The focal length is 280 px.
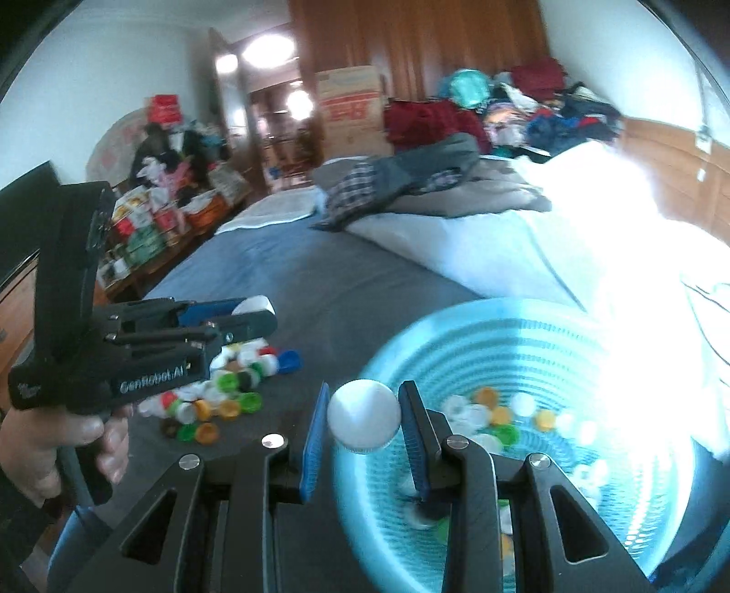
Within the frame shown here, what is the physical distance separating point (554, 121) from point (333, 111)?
1.279 metres

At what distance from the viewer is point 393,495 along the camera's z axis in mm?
213

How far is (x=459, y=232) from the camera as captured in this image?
62.3 centimetres

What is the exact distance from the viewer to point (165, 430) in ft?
0.933

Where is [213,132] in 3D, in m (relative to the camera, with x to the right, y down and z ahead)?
(-1.188, -1.337, 1.726)

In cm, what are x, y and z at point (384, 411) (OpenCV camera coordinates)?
(0.8, 4.5, 10.3)

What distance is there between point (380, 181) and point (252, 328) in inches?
28.06

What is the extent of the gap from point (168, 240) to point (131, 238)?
0.247 meters

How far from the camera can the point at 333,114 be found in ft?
4.844

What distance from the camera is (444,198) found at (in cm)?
73.0

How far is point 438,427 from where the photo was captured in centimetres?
8.2

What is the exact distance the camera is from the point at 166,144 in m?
1.262

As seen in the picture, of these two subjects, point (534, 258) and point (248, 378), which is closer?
point (248, 378)

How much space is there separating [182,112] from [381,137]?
153.4cm

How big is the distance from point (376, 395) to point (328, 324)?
369 mm

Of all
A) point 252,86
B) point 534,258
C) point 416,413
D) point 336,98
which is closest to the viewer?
point 416,413

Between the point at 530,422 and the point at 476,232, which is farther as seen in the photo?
the point at 476,232

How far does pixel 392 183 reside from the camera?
2.526 feet

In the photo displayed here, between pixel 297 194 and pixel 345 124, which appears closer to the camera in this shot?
pixel 297 194

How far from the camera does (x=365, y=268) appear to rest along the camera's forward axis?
62.8 centimetres

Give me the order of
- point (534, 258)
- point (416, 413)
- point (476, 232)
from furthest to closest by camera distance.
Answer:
1. point (476, 232)
2. point (534, 258)
3. point (416, 413)

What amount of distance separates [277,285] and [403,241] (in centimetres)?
31.3

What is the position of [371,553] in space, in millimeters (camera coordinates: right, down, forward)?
(5, 156, 117)
